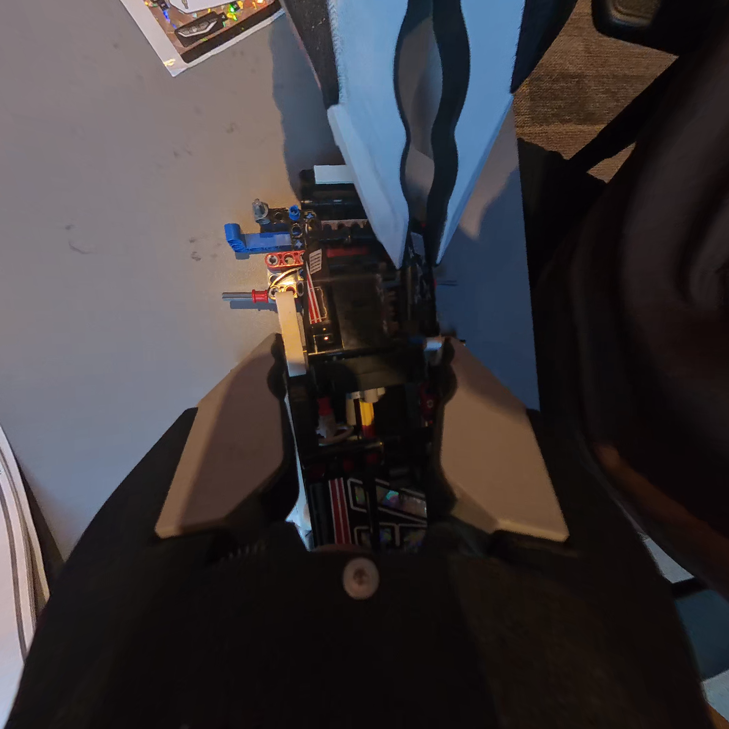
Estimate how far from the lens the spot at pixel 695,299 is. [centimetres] 16.8
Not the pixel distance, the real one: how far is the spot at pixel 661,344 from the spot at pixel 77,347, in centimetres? 32.6
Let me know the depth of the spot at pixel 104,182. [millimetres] 159
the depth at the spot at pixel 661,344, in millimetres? 179
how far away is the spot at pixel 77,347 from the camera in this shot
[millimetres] 162
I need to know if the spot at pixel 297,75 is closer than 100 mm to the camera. No
